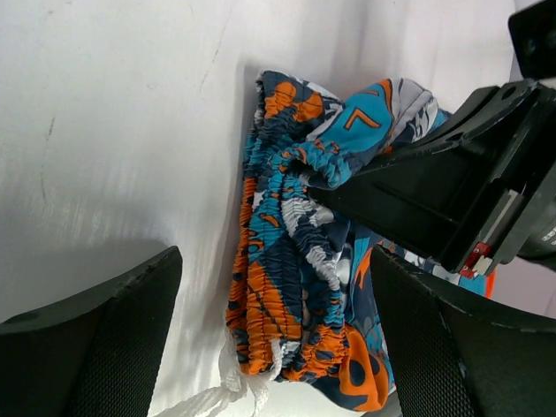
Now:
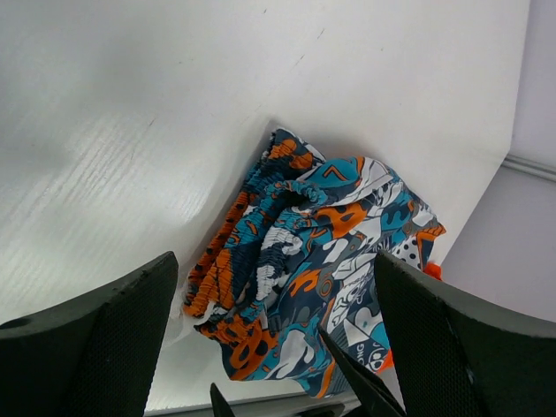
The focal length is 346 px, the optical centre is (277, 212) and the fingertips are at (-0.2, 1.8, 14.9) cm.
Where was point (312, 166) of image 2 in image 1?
[325, 111]
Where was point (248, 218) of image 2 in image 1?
[261, 210]
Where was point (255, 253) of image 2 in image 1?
[292, 251]
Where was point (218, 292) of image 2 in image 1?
[275, 324]
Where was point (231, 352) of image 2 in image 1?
[336, 382]
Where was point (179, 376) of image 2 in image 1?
out of view
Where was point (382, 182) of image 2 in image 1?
[417, 106]
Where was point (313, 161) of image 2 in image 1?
[324, 103]
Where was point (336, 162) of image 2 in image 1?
[358, 100]
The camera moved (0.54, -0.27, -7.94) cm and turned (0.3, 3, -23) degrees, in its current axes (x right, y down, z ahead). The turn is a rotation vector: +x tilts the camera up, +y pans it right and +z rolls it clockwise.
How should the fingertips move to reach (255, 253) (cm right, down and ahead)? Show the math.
Match in image 1: (292, 251)
Lens distortion: small
Corrected for the turn = (292, 251) rotated by (-0.3, -3, 23) degrees = (258, 252)
Shift in x = 258 − 255 = 3 px, too small to triangulate
Depth ≈ 25.5 cm
Right of the camera = (x − centre x) × depth / focal length = (255 − 277) × 25.5 / 346 = -1.6 cm
Down from the camera = (y − centre y) × depth / focal length = (253 − 212) × 25.5 / 346 = 3.0 cm
Offset = (right, down, depth) − fingertips = (-1.6, 3.0, 25.5) − (-0.2, 1.8, 14.9) = (-1.4, 1.2, 10.6) cm
Between the fingers? no
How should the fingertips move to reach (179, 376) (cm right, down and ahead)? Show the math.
Match in image 1: out of view, so can't triangulate
Depth ≈ 30.4 cm
Right of the camera ≈ -8.7 cm
Down from the camera ≈ 14.6 cm
Offset = (right, down, depth) − fingertips = (-8.7, 14.6, 30.4) − (-0.2, 1.8, 14.9) = (-8.5, 12.8, 15.5) cm
Between the fingers? no
